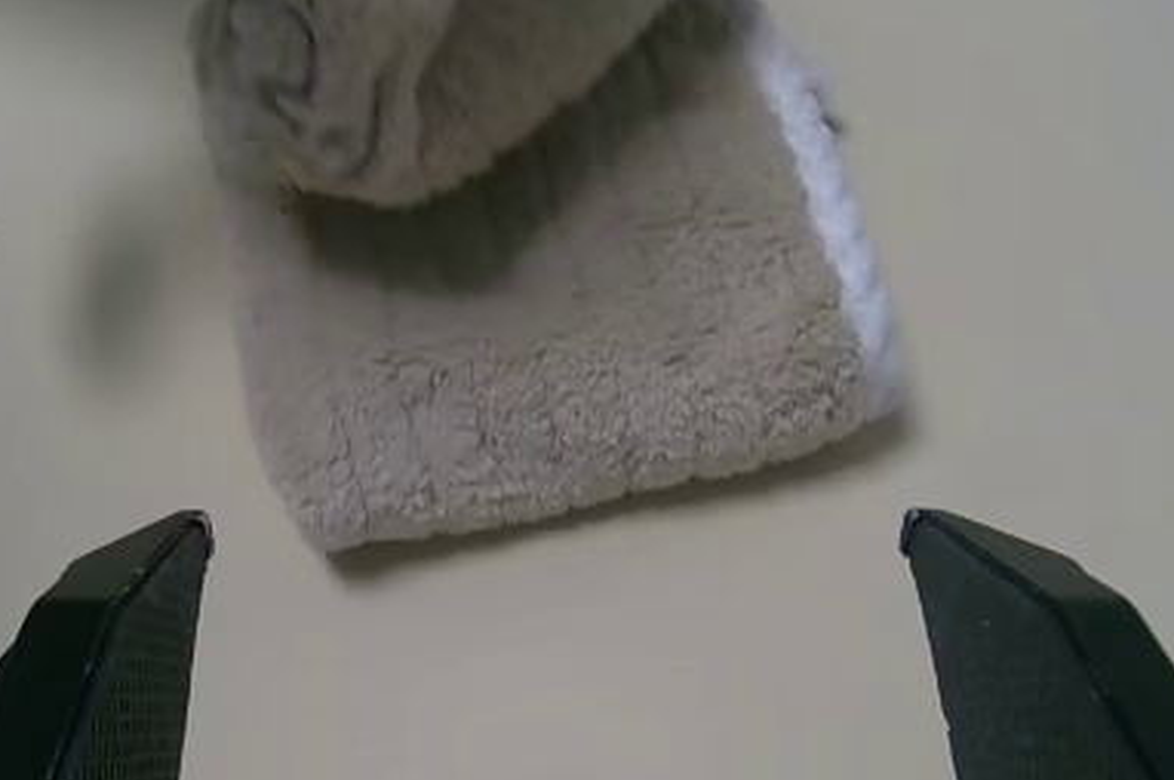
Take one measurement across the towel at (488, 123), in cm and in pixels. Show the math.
Physical size ≈ 12.2 cm
Opposite edges: (224, 171), (804, 66)
Apparent size = √((804 − 224)² + (171 − 66)²) = 589 px
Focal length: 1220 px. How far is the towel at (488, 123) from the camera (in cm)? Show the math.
Distance = focal length × physical size ÷ apparent size = 1220 × 12.2 ÷ 589 = 25.3 cm
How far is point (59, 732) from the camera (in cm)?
8.6
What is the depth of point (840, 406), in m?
0.23
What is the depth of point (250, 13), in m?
0.21
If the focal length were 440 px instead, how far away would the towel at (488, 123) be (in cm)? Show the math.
Distance = focal length × physical size ÷ apparent size = 440 × 12.2 ÷ 589 = 9.1 cm
